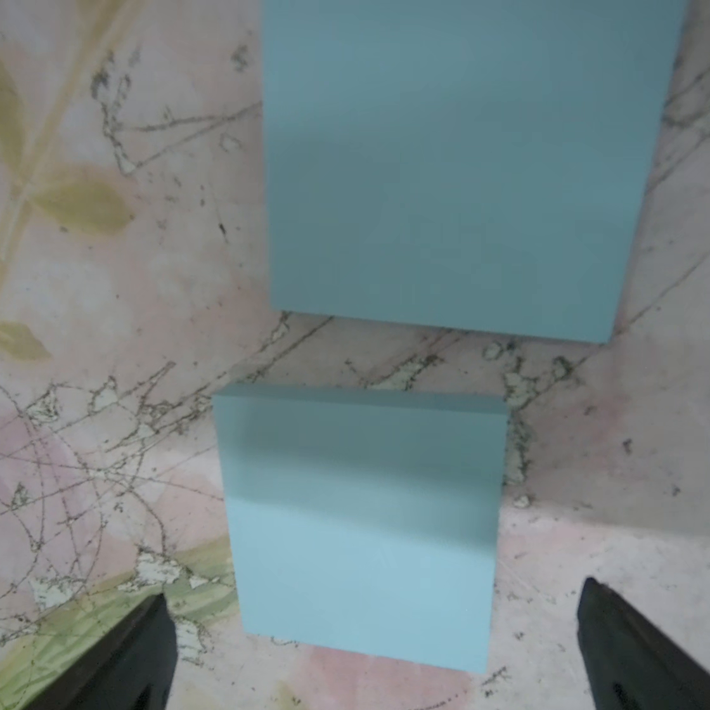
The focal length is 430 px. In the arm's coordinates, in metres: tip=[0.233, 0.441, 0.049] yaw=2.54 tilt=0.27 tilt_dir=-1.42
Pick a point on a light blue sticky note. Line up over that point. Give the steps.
Light blue sticky note: at (361, 477)
Going straight down, the gripper lands at: (391, 547)
Error right in the picture ≈ -0.009 m
Error up in the picture ≈ 0.020 m
Picture right, in the arm's axes = (cos(yaw), sin(yaw)) = (cos(2.54), sin(2.54)) = (-0.824, 0.566)
Picture up, in the arm's axes = (-sin(yaw), cos(yaw)) = (-0.566, -0.824)
Move = error right × picture right + error up × picture up = -0.009 × (-0.824, 0.566) + 0.020 × (-0.566, -0.824) = (-0.004, -0.022) m
New position = tip + move = (0.233, 0.441) + (-0.004, -0.022) = (0.229, 0.419) m
Distance to move = √((-0.004)² + (-0.022)²) = 0.022 m
Lined up already (within 0.02 m)? 0.022 ≥ 0.02, so no
